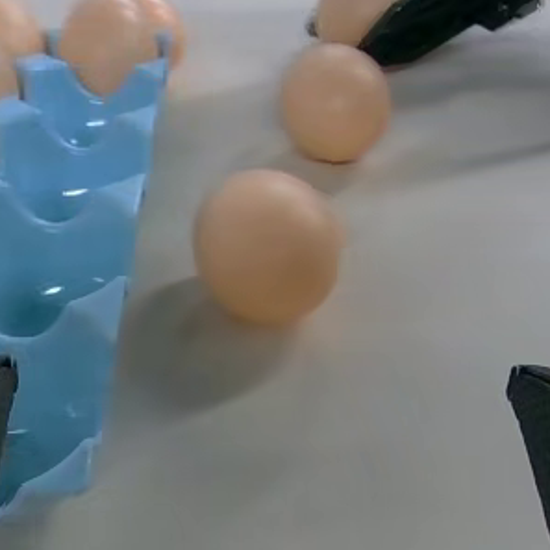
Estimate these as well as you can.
**For my lab report, what is the width of the egg seen at (269,236)?
a) 4.3 cm
b) 9.6 cm
c) 6.4 cm
d) 2.9 cm**
a

**How far is the egg seen at (269,236) from where the picture was taken?
a) 9.7 cm
b) 20.0 cm**
b

